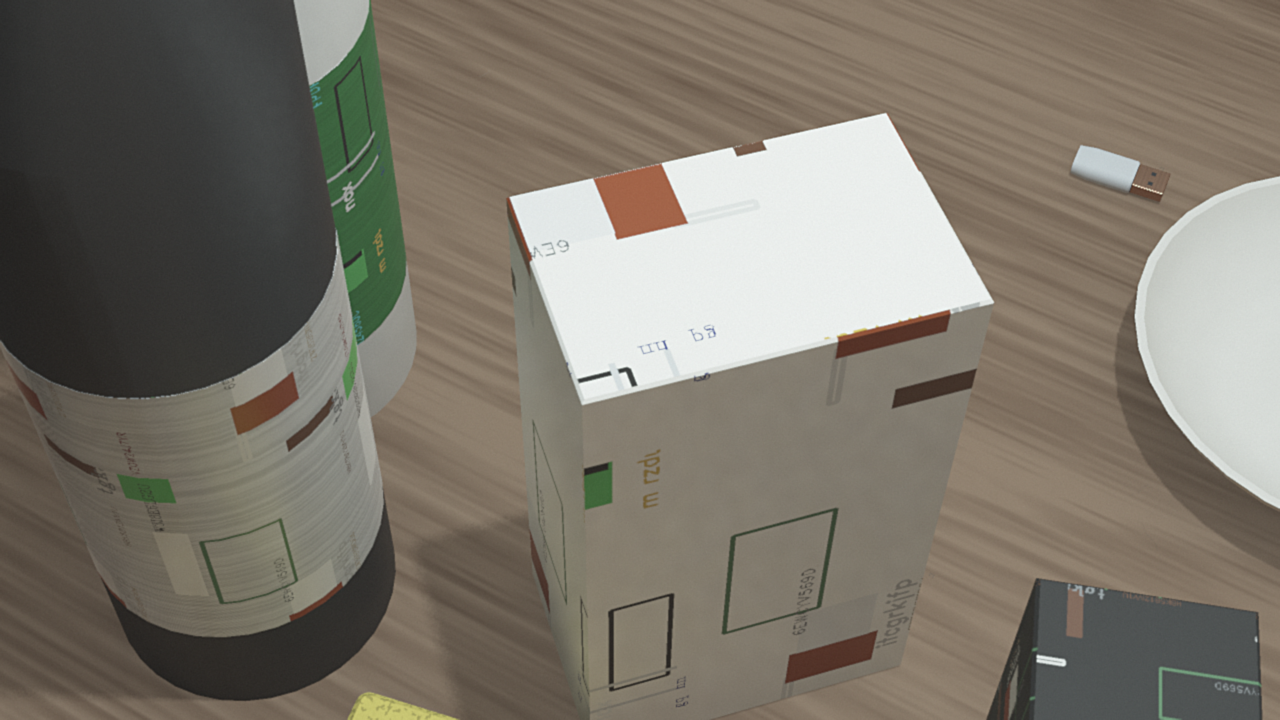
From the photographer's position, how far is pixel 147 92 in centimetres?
36.9

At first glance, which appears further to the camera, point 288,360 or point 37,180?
point 288,360

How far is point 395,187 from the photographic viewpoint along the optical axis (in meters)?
0.579

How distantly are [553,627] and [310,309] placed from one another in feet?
0.521

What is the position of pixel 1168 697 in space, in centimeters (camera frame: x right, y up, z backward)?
(10.4, -6.6, -35.7)

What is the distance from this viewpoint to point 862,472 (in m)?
0.465

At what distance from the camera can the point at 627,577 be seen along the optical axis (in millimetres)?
470

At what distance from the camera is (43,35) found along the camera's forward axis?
35.9 centimetres

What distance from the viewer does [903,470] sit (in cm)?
47.1

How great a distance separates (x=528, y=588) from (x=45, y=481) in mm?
166

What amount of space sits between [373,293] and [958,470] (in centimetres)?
20.2

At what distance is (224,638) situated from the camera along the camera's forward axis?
0.523m

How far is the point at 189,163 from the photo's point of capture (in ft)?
1.247

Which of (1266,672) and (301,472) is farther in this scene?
(1266,672)

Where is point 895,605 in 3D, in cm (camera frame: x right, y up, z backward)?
(7.4, -7.2, -53.0)

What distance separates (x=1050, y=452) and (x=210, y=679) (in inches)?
11.16

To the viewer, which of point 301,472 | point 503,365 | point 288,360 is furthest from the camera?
point 503,365
